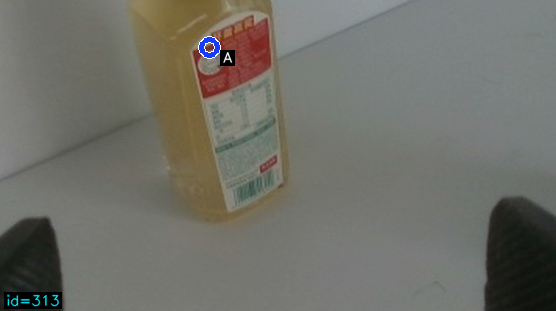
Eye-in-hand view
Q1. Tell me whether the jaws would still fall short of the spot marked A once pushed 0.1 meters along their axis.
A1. Yes.

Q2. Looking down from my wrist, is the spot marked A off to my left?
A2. Yes.

